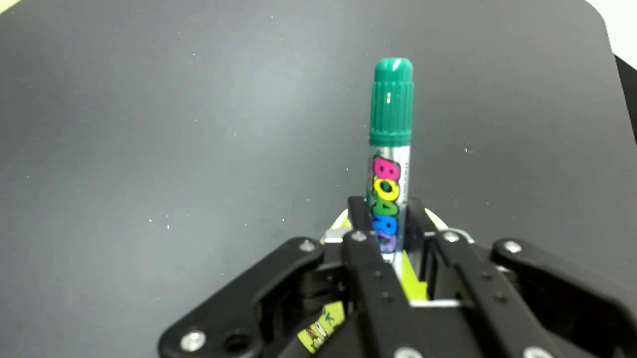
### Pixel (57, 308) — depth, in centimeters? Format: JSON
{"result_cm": 22.1}

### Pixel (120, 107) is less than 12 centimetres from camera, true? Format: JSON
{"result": false}

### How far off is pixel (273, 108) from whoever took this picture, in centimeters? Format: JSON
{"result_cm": 34.6}

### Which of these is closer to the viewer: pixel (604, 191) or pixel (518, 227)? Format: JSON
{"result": "pixel (518, 227)"}

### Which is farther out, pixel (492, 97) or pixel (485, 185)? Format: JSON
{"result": "pixel (492, 97)"}

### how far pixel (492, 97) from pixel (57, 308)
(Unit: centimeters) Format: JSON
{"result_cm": 48.2}

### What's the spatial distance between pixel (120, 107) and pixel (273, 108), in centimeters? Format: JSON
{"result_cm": 12.9}

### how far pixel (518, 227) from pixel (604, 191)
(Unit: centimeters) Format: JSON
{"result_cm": 16.3}

